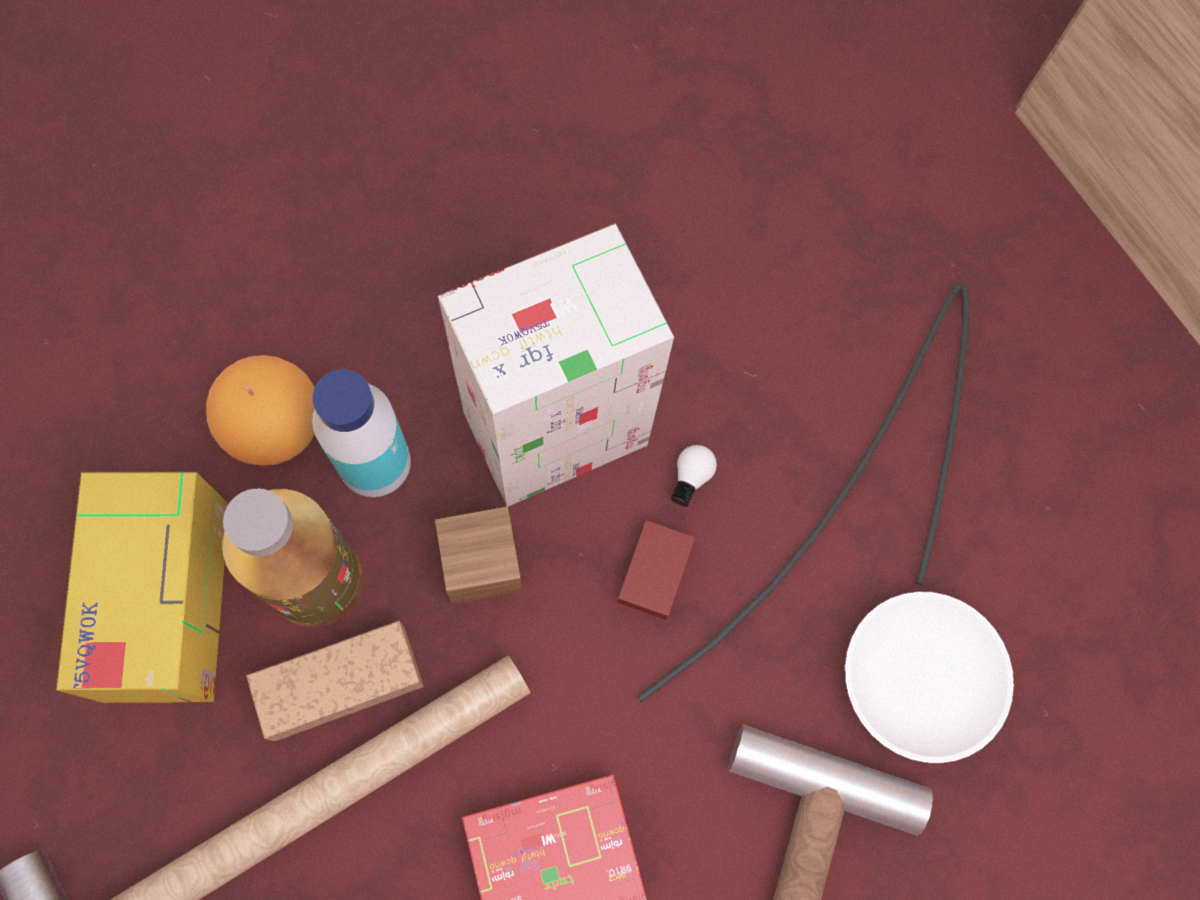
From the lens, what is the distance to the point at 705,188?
2.667 ft

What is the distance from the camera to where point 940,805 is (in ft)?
2.311

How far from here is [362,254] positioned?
79.1 cm

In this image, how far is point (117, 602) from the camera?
2.132ft

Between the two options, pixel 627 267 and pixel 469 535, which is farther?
pixel 469 535

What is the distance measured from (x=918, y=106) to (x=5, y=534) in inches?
25.32

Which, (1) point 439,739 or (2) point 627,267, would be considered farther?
(1) point 439,739

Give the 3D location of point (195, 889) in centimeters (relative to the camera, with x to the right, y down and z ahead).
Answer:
(-21.5, 23.4, 65.6)

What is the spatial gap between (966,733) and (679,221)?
1.190ft

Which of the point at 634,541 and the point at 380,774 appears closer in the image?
the point at 380,774

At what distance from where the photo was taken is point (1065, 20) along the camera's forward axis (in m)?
0.861

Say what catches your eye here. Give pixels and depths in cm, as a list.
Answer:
- bowl (929, 677): 72.1 cm
- block (478, 555): 69.4 cm

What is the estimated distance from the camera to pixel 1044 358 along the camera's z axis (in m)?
0.786

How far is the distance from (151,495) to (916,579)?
0.441 metres

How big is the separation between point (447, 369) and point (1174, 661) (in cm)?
47.2

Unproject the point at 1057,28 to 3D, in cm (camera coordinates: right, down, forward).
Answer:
(31.8, -29.3, 85.8)

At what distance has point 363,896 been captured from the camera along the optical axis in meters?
0.680

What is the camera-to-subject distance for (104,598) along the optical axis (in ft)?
2.133
